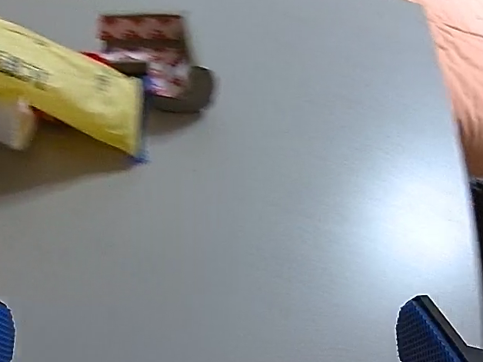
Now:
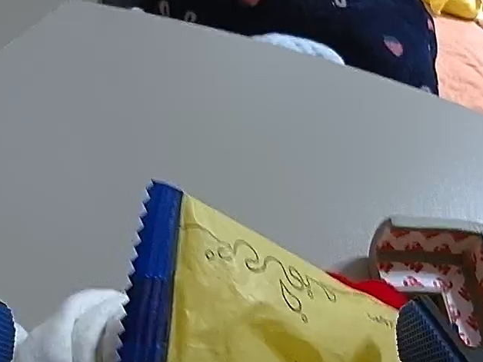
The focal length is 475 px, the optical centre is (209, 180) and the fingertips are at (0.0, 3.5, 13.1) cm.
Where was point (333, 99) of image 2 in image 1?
out of view
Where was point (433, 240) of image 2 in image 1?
[143, 27]
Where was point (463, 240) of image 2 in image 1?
[168, 23]
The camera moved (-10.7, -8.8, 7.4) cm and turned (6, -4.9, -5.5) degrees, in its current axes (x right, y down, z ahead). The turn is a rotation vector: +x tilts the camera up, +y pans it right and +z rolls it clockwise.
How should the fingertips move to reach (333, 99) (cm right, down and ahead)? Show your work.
In image 1: out of view, so can't triangulate
Depth by eye ≈ 30.8 cm
Right of the camera ≈ 8.3 cm
Down from the camera ≈ -5.4 cm
Offset = (right, down, depth) - fingertips = (8.3, -5.4, 30.8) - (0.0, 3.5, 13.1) = (8.3, -8.9, 17.7) cm
Would closing now pinch that exact spot? no
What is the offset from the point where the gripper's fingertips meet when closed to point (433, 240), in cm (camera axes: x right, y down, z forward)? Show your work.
In image 1: (143, 27)
Lens distortion: too large to triangulate
Depth by eye ≈ 19.2 cm
Right of the camera ≈ 9.9 cm
Down from the camera ≈ 2.7 cm
Offset = (right, down, depth) - fingertips = (9.9, 2.7, 19.2) - (0.0, 3.5, 13.1) = (9.9, -0.8, 6.1) cm
Would closing now pinch that exact spot? no
